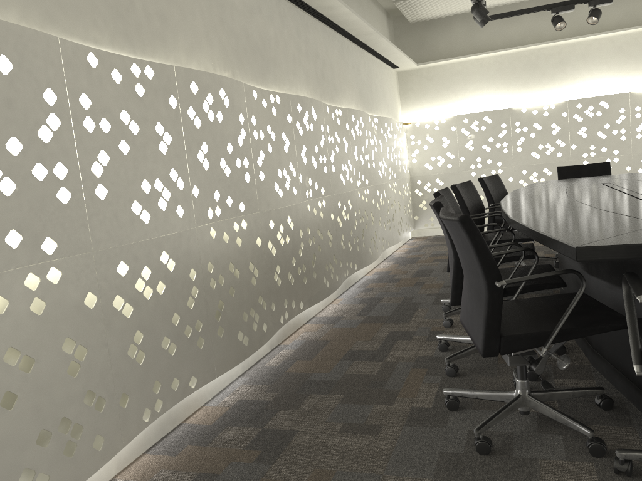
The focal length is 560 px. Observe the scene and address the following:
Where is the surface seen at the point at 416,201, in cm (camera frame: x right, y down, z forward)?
(116, -47, 674)

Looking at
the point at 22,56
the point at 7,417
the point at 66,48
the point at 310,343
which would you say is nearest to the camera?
the point at 7,417

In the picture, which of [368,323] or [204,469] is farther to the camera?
[368,323]

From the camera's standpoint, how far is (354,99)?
16.0ft

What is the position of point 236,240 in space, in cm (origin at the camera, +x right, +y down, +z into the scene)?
(-41, 0, 273)

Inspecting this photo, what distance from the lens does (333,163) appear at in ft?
13.1

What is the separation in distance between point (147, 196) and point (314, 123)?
6.15 feet

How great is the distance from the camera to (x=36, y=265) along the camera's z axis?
1.56 m

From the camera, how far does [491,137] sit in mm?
6346

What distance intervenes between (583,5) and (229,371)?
5639 millimetres

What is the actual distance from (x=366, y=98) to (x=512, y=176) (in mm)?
2146

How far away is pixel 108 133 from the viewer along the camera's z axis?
184cm

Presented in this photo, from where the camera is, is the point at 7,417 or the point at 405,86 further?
the point at 405,86

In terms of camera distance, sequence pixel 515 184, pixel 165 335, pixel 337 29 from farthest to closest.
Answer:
pixel 515 184 > pixel 337 29 > pixel 165 335

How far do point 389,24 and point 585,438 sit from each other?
561 cm

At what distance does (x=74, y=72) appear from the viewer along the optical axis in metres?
1.72

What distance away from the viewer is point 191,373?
222cm

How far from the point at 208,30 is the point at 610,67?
16.5ft

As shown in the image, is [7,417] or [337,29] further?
[337,29]

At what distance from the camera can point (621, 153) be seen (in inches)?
234

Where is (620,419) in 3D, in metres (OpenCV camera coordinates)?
(1.00, 0.60, 1.86)

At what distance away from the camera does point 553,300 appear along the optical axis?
1974mm

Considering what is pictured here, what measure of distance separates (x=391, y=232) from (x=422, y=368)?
10.5ft
